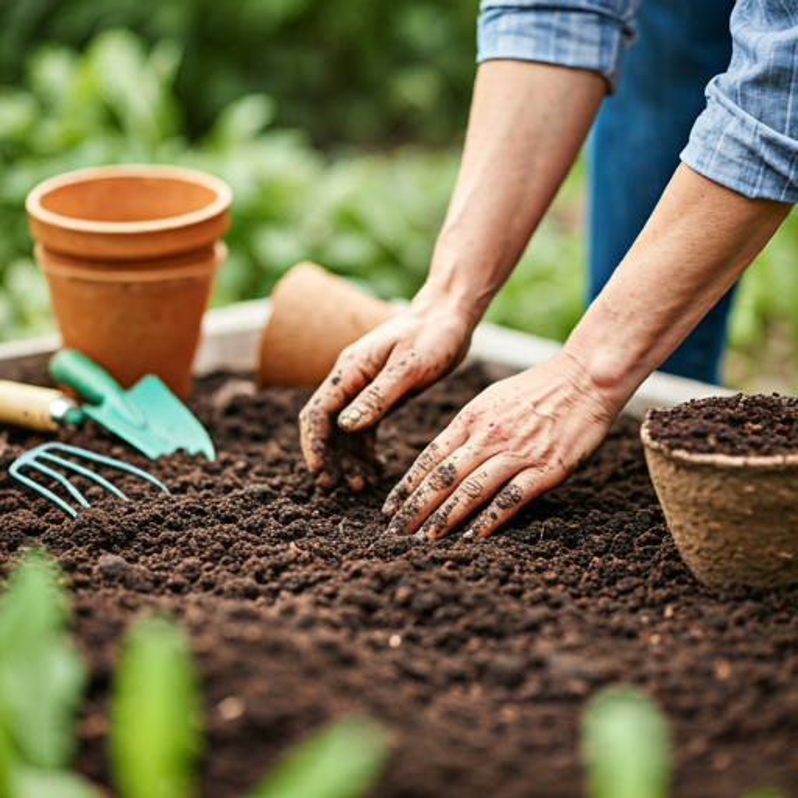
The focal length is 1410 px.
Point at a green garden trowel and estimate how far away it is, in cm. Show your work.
Location: (133, 407)
Edge pixels: (50, 360), (215, 455)
Span in pixels = √((215 − 50)² + (455 − 360)²) = 190 px
Physical span ≈ 12.7 cm
Distance from the camera = focal length × physical span ÷ span in pixels = 1410 × 12.7 ÷ 190 = 94.2 cm
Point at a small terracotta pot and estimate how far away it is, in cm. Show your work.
Location: (130, 262)
Edge pixels: (114, 169), (180, 396)
Span in pixels = √((180 − 114)² + (396 − 169)²) = 236 px
Physical span ≈ 16.2 cm
Distance from the camera = focal length × physical span ÷ span in pixels = 1410 × 16.2 ÷ 236 = 96.8 cm
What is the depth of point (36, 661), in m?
0.58
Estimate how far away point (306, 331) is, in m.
1.00
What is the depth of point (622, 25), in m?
0.88
